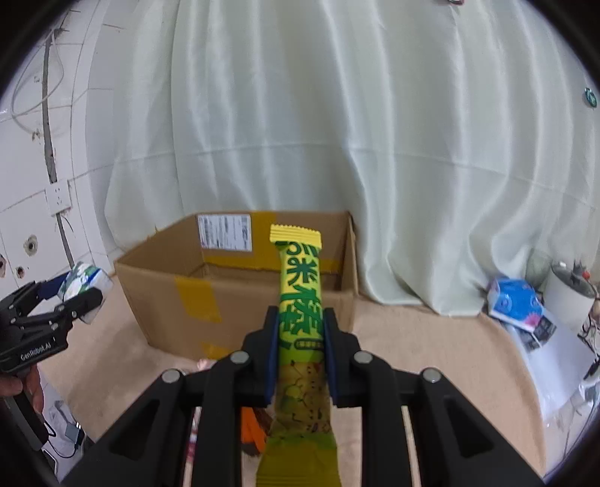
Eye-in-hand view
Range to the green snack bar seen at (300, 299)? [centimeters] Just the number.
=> 11.2
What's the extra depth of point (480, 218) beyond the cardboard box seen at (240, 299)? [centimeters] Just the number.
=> 15.0
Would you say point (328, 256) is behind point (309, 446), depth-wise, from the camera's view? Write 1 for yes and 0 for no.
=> 1
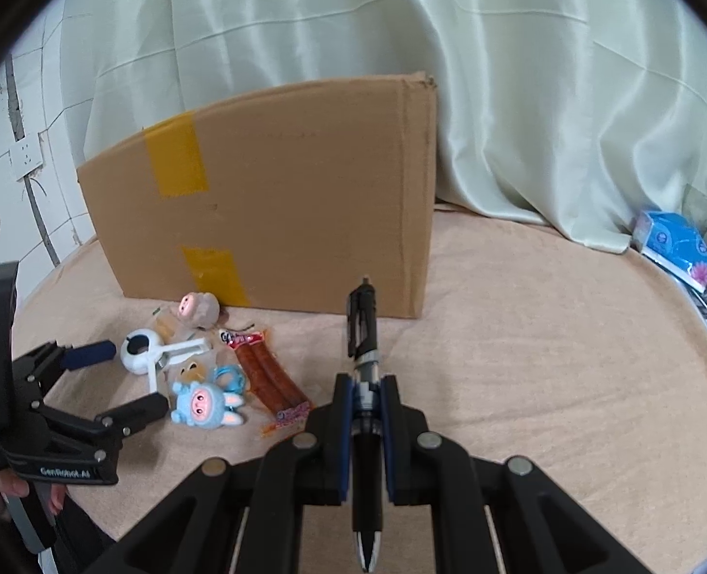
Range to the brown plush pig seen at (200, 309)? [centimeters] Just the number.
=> 21.9
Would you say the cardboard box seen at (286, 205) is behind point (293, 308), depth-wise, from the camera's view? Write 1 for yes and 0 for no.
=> 0
